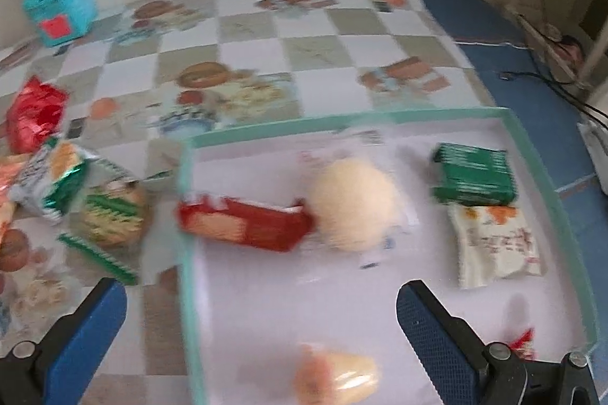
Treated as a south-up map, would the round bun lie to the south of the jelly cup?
yes

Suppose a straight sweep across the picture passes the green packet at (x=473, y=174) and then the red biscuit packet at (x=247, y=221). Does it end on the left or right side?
left

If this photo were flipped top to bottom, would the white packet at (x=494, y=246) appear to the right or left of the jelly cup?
right

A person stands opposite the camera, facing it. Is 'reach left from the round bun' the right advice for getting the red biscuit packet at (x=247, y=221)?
no

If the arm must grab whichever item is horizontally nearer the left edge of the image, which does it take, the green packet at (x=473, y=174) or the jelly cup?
the jelly cup

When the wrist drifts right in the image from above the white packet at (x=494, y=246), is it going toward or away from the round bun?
away from

